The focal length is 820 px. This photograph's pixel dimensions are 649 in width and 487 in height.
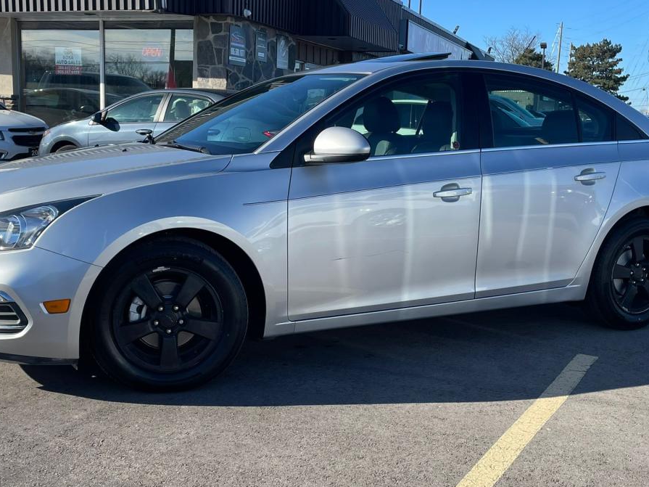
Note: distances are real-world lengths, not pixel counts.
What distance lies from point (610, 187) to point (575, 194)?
294 mm

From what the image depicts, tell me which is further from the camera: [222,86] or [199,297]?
[222,86]

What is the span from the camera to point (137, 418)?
3721 mm

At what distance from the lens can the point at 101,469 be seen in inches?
126

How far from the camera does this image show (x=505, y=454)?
136 inches

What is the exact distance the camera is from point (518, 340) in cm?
516

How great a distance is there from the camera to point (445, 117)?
186 inches

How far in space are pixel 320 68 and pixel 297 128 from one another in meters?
1.15

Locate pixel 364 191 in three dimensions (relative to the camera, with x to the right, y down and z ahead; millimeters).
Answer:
(207, -268, 4263)

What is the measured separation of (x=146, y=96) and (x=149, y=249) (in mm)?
8067

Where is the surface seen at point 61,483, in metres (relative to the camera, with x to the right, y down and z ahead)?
(-1.00, 0.91, 3.08)

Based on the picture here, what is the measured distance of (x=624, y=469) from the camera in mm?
3343

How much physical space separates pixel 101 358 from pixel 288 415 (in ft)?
3.03

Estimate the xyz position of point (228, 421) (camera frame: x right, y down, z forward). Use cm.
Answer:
(-44, 81, 372)

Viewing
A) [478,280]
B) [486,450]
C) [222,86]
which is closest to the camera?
[486,450]

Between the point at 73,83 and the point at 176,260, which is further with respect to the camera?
the point at 73,83

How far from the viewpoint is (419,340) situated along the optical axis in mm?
5100

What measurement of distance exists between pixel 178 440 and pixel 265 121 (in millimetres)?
1849

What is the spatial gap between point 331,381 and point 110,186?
1512 mm

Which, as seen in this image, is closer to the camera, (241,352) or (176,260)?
(176,260)

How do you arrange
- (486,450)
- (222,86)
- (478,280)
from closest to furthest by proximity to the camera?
(486,450)
(478,280)
(222,86)

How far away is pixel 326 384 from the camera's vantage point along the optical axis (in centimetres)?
425

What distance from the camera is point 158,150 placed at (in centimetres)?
444
